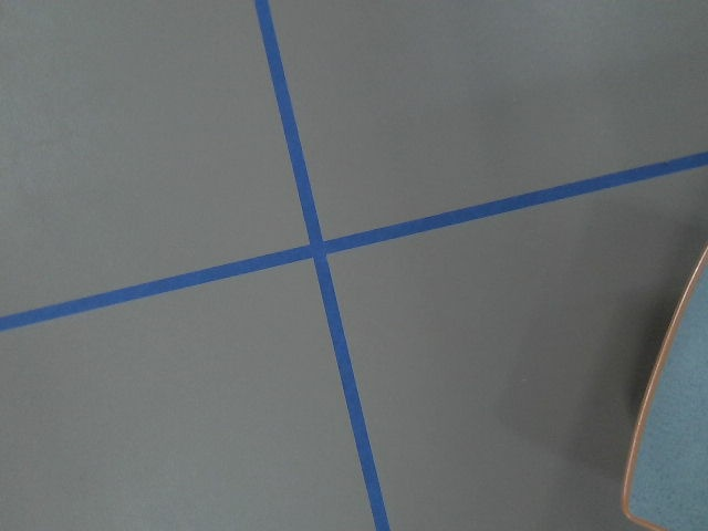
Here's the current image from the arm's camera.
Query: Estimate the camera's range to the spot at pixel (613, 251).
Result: 38 cm
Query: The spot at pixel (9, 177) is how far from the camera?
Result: 38 cm
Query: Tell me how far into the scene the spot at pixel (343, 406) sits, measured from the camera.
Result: 38 cm
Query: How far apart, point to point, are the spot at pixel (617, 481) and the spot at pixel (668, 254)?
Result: 17 cm
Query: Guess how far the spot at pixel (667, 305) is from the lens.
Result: 38 cm
